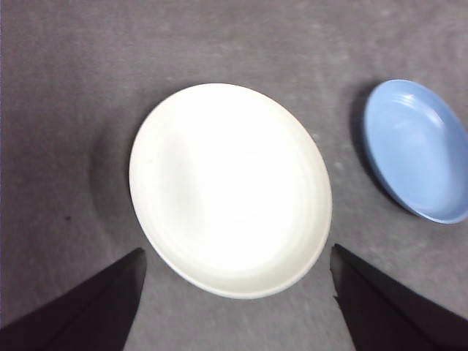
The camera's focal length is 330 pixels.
Operator: To set a cup down as far from the blue plate @ <414, 137> as possible, which side of the image should it go on, right or left?
Robot: left
Operator: With 12 o'clock as straight ahead, which is closer to the direction of the blue plate @ <414, 137> for a viewer at the camera looking where it looks: 3 o'clock or 9 o'clock?
Robot: 3 o'clock
